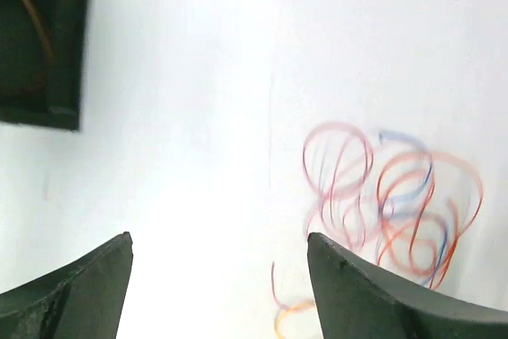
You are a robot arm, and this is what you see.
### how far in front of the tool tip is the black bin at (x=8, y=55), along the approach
~8 inches

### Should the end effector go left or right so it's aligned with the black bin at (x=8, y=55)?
Left

